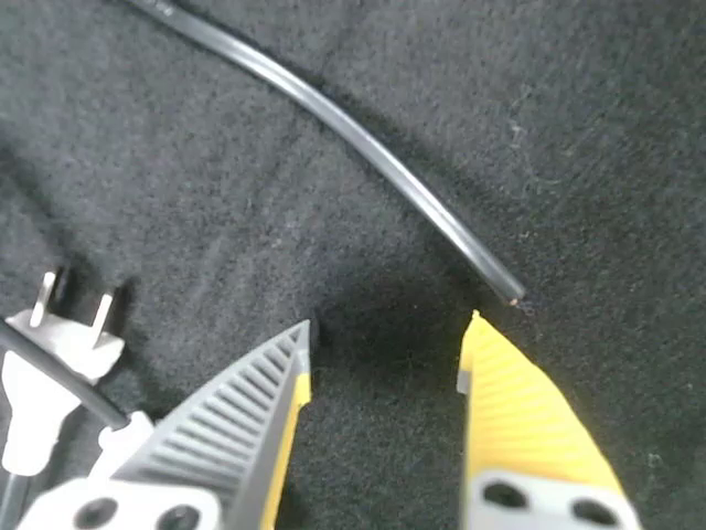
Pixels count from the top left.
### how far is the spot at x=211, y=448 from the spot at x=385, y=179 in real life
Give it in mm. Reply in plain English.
Straight-line distance, the spot at x=385, y=179 to the spot at x=211, y=448: 64 mm.

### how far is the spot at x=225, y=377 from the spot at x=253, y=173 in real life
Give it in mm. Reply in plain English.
Straight-line distance, the spot at x=253, y=173 to the spot at x=225, y=377: 43 mm.

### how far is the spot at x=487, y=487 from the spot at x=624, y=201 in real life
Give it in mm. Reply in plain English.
Straight-line distance, the spot at x=624, y=201 to the spot at x=487, y=487: 74 mm.

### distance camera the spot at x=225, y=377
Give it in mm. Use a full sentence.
The depth of the spot at x=225, y=377 is 101 mm.

